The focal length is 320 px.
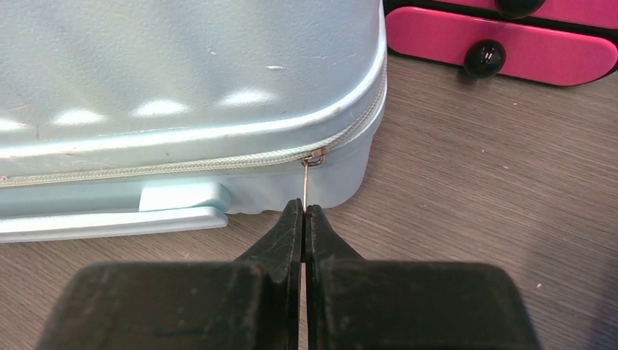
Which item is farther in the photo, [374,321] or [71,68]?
[71,68]

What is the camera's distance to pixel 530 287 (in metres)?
0.220

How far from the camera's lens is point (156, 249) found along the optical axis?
0.257m

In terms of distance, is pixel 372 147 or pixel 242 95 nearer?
pixel 242 95

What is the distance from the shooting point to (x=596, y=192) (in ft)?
0.790

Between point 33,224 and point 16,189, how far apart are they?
0.019 metres

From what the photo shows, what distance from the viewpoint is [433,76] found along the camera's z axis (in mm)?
295

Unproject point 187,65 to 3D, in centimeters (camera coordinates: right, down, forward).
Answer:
(-4.1, -3.7, 10.4)

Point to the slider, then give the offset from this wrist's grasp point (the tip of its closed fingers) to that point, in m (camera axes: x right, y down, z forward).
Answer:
(315, 157), offset (0.005, -0.025, -0.010)

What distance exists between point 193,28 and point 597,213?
0.297 metres

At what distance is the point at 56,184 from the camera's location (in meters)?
0.150

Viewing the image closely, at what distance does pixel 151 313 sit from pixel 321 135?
102 millimetres

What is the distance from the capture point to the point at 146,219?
16.2cm

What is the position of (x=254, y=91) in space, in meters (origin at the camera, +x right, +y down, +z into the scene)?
(-0.020, -0.030, 0.112)

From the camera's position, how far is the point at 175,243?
258mm

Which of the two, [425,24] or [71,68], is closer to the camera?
[71,68]

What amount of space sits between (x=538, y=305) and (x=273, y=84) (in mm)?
234

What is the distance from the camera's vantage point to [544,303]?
0.215 metres
